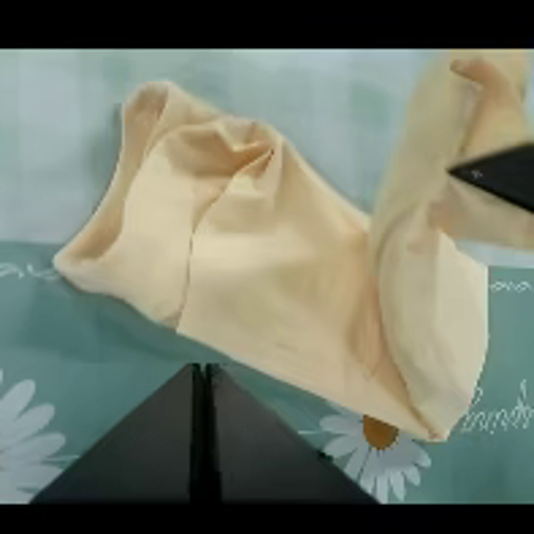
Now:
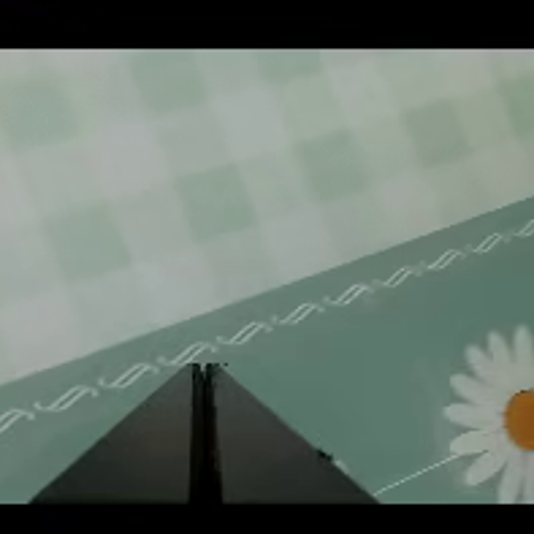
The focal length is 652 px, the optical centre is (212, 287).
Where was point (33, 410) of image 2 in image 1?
[26, 273]
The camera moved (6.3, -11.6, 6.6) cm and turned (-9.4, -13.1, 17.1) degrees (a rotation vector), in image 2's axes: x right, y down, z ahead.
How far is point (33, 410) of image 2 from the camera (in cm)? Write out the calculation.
Match in image 1: (26, 273)
Lens distortion: small
Without the rotation = (26, 273) rotated by (9.4, 13.1, -17.1) degrees = (165, 201)
Shift in y = 201 − 410 = -209 px
Pixels from centre = 201 − 287 = -86 px
Depth = (focal length × move down − pixels from centre × move ahead) / shift = (652 × (-11.6) − (-86) × 6.6) / (-209) = (-7563.2 − (-567.6)) / (-209) = -6995.6 / (-209) = 33.5 cm
